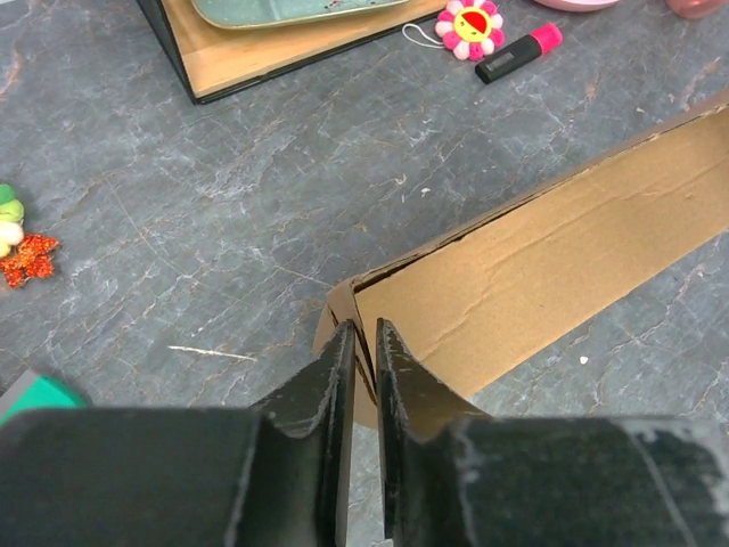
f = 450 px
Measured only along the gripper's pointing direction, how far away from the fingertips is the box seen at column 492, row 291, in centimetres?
4.0 centimetres
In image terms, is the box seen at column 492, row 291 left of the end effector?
No
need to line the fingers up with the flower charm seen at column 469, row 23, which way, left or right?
Right
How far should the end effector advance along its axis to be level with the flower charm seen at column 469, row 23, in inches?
16.1 inches
